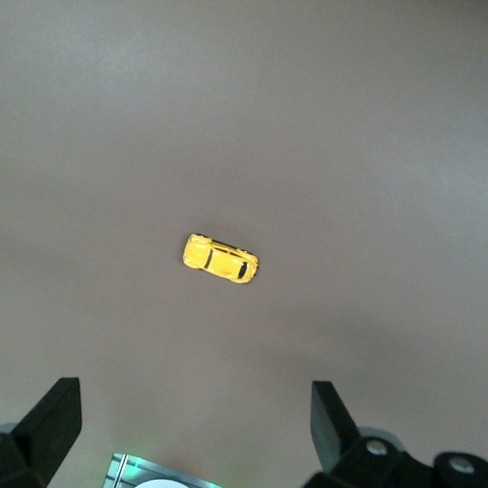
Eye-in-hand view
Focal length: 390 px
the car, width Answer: Close to 4.5 cm.
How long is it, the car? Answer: Around 10.7 cm long.
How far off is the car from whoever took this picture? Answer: The depth is 54.6 cm.
